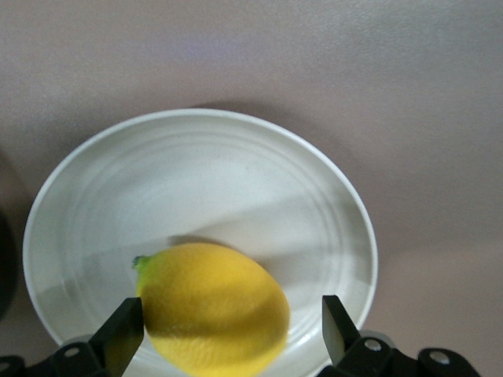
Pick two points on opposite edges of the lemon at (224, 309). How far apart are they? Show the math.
Actual size ≈ 7.7 cm
Edges: (142, 309), (289, 309)
Apparent size = 289 − 142 = 147 px
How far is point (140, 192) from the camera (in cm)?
18.0
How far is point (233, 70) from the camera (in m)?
0.166
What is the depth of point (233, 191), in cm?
18.1
